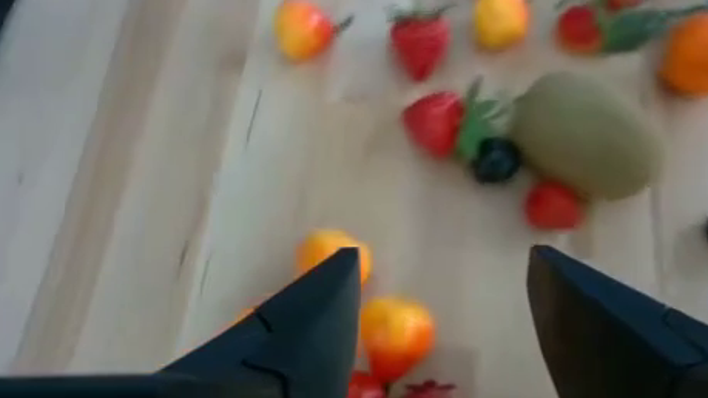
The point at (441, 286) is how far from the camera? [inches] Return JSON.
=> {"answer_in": 9.2}
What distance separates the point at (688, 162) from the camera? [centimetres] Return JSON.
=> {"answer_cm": 24.5}
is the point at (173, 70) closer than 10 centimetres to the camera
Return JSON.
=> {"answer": false}
